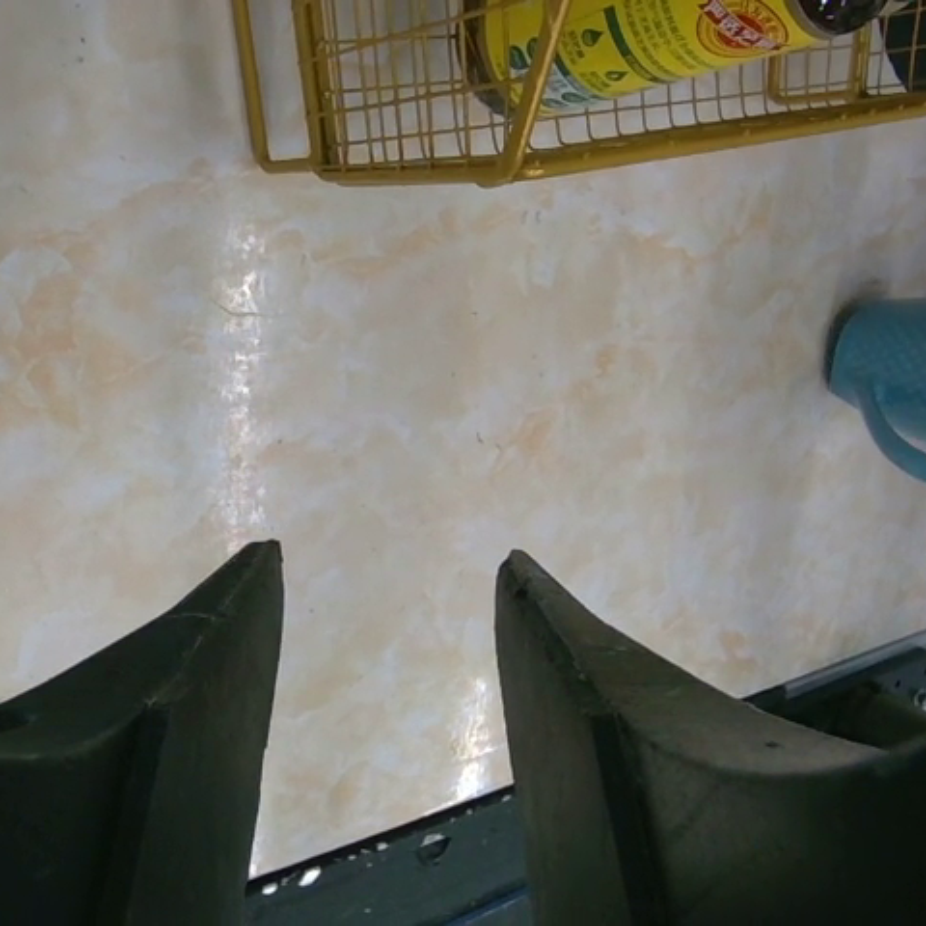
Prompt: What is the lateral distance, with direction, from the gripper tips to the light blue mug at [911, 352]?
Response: right 27 centimeters

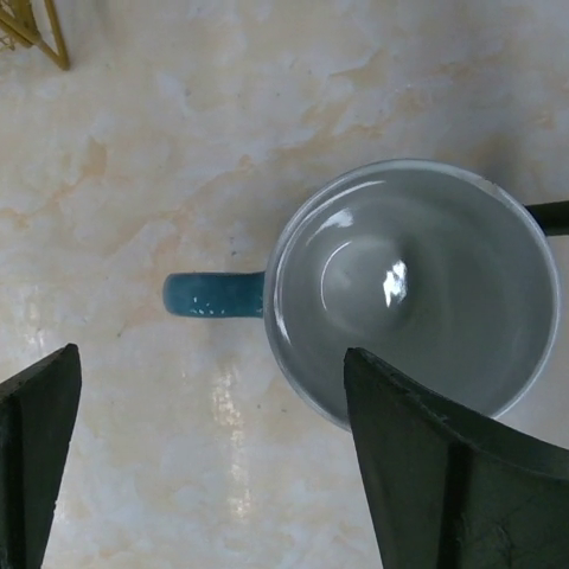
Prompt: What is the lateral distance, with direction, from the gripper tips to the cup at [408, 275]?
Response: right 9 centimeters

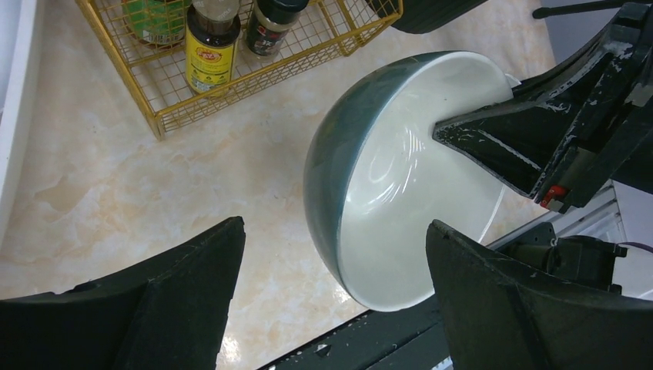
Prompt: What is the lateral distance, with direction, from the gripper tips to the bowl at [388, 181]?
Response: right 4 centimeters

